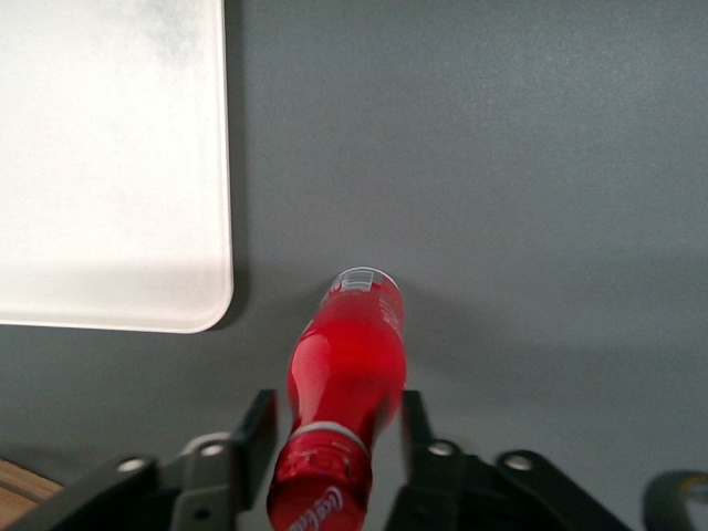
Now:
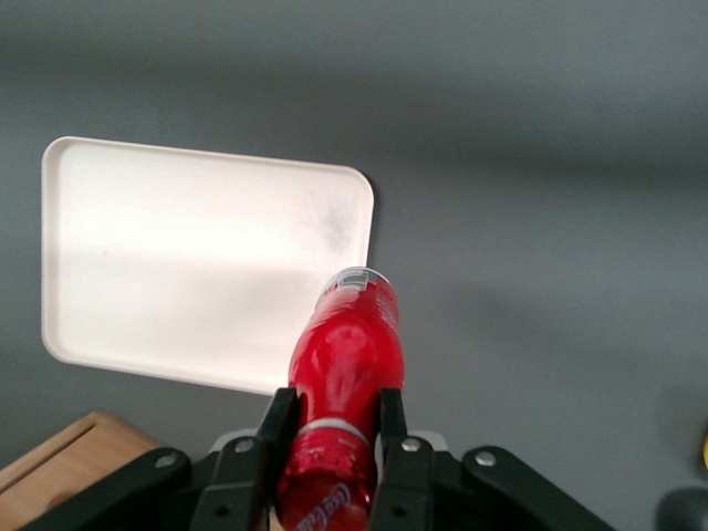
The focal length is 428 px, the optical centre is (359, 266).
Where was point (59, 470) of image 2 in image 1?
out of view
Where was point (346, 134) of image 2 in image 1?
out of view
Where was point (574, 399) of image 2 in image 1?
[619, 290]
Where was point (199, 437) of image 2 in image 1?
[10, 417]
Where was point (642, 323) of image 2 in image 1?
out of view
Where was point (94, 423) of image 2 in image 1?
out of view
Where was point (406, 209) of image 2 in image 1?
out of view
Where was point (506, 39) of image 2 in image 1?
out of view
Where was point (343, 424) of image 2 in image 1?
moved
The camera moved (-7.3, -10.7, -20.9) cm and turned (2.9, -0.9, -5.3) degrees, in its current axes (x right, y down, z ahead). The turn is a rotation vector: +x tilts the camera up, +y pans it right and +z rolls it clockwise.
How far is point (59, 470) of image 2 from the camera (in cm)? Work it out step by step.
In image 1: out of view, so can't triangulate
Depth by eye ≈ 46.6 cm
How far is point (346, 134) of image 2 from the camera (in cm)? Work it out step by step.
In image 1: out of view, so can't triangulate
Depth by eye ≈ 46.2 cm
